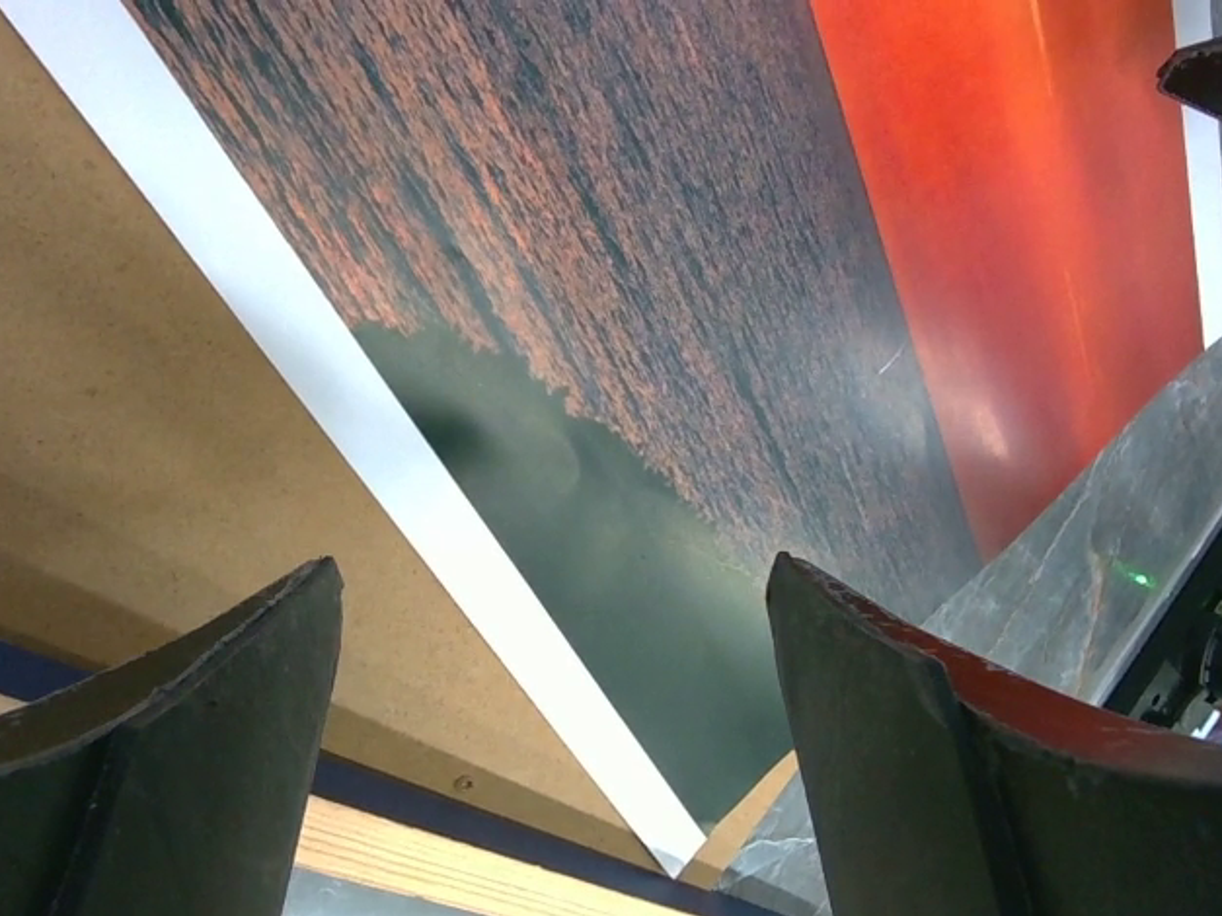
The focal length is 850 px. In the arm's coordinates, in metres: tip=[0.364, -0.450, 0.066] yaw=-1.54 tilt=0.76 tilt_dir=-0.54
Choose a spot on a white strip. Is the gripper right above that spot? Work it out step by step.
White strip: at (90, 47)
Going straight down, the gripper lands at: (459, 504)
Offset right in the picture ≈ -0.061 m
Offset up in the picture ≈ 0.088 m
Picture right, in the arm's axes = (cos(yaw), sin(yaw)) = (cos(-1.54), sin(-1.54)) = (0.031, -1.000)
Picture up, in the arm's axes = (-sin(yaw), cos(yaw)) = (1.000, 0.031)
Move = offset right × picture right + offset up × picture up = -0.061 × (0.031, -1.000) + 0.088 × (1.000, 0.031) = (0.086, 0.064) m
Goal = tip + move = (0.364, -0.450) + (0.086, 0.064) = (0.450, -0.386) m
Length of the move = √(0.086² + 0.064²) = 0.107 m
Lined up (within 0.02 m)? 0.107 ≥ 0.02, so no
